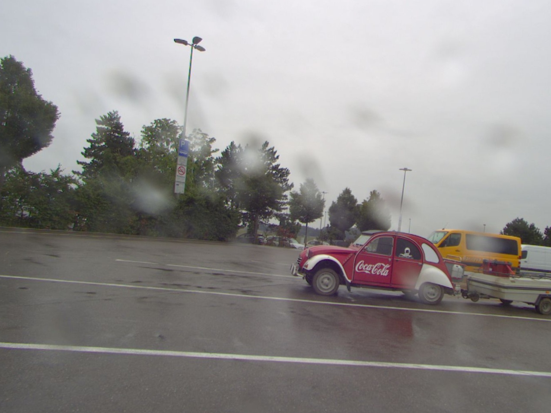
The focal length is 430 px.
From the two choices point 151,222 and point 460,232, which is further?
point 151,222

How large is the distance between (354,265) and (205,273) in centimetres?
358

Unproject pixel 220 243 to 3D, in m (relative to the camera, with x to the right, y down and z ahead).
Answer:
(-2.82, 1.85, 22.63)

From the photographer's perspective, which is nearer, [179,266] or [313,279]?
[313,279]

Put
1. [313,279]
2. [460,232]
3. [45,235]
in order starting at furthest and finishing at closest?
[460,232] → [45,235] → [313,279]

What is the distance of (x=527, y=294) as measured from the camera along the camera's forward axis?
920 centimetres

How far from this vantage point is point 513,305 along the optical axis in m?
10.3

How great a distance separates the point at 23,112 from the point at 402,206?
39098 mm

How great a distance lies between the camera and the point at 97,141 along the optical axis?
54.9m

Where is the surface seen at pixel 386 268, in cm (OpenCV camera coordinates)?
(243, 131, 909)

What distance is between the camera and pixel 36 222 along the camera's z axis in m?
18.2

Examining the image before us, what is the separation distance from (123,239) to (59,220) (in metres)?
3.54

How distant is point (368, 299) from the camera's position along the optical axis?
9.02 metres

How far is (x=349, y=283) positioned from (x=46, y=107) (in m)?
14.8

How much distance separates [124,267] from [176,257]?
3.20 metres

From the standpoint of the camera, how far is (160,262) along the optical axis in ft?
38.4

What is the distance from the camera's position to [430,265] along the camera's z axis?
917cm

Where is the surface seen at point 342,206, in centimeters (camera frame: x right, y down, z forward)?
(602, 0, 3737)

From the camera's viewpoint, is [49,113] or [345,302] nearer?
[345,302]

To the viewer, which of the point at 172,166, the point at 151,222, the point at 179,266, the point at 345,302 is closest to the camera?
the point at 345,302

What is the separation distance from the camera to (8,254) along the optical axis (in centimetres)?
1009

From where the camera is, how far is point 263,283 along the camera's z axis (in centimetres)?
972

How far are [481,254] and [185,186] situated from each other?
16084mm
